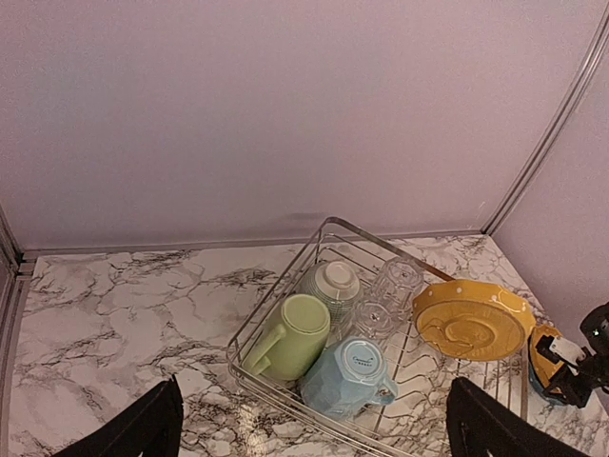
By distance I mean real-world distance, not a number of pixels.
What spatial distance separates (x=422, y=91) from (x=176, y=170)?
1.403 feet

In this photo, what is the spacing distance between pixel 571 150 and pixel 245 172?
799mm

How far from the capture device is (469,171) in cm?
68.2

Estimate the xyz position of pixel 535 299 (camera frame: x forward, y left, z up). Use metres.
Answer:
(0.703, -0.600, -0.173)

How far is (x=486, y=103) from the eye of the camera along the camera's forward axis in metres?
0.547

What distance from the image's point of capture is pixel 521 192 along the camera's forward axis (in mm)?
776

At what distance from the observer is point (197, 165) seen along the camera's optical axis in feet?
1.531

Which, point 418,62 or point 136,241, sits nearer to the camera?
point 418,62

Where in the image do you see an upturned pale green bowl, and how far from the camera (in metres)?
(331, 283), 0.472 metres

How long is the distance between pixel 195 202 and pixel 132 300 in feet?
0.627

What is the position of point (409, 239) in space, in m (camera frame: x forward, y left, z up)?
(0.734, -0.234, -0.011)

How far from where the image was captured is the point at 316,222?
638mm

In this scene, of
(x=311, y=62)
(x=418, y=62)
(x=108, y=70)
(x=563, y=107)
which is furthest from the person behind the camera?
(x=563, y=107)

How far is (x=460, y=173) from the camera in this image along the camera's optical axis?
0.675 meters

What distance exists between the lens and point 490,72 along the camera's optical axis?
496 millimetres

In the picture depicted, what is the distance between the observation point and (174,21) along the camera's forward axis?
0.309 m

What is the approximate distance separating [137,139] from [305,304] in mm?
327

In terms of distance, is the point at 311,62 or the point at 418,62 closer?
the point at 311,62
